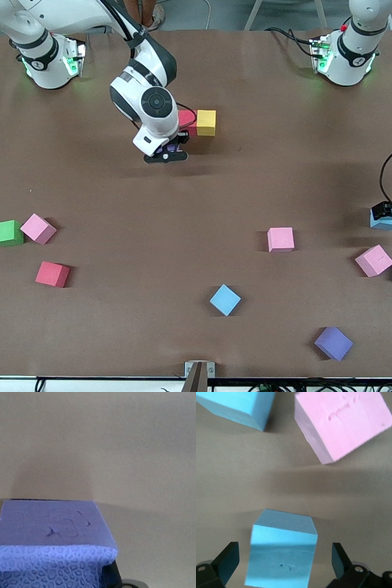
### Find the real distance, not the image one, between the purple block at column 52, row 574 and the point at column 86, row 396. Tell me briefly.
Roughly 9.9cm in a straight line.

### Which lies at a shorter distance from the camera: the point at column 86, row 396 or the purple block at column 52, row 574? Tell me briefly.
The purple block at column 52, row 574 is closer to the camera.

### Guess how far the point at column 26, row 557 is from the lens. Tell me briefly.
Maybe 12.9cm.

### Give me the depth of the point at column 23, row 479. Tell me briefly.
The point at column 23, row 479 sits about 17.7cm away.

